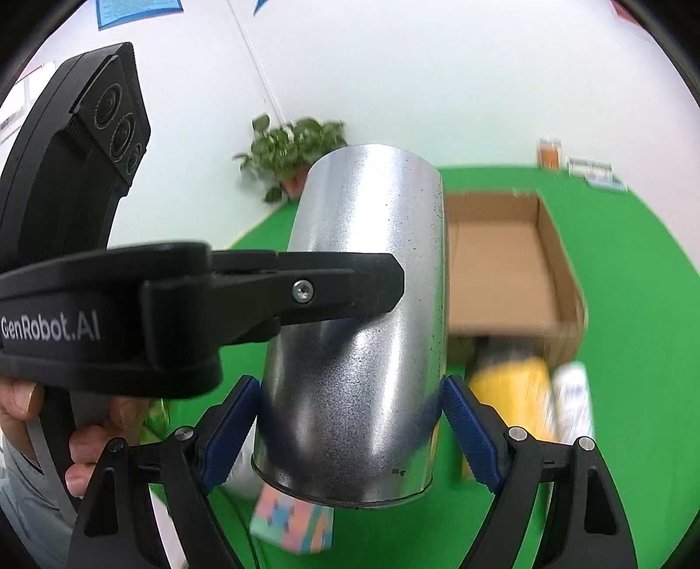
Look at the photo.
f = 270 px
- Give the 3D distance separating the surface at (232, 350) and the surface at (373, 444). (in cm) Format: JSON
- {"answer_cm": 42.3}
- Give the 3D distance separating the surface at (190, 225) and the surface at (399, 80). (in cm) Format: JSON
- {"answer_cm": 89.4}
- Give the 3D distance separating the surface at (411, 513) and the surface at (281, 128). (in cm) Format: JSON
- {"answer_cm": 118.5}
- Which has the larger distance to the camera, the surface at (411, 513) or the surface at (373, 444)? Format: JSON
- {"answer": "surface at (411, 513)"}
- Along the viewing direction, how far away is the surface at (190, 225)? (in cm) Format: JSON
- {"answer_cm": 76.7}
- Depth estimate for the surface at (399, 80), please. (in cm) Format: JSON
- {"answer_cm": 70.9}
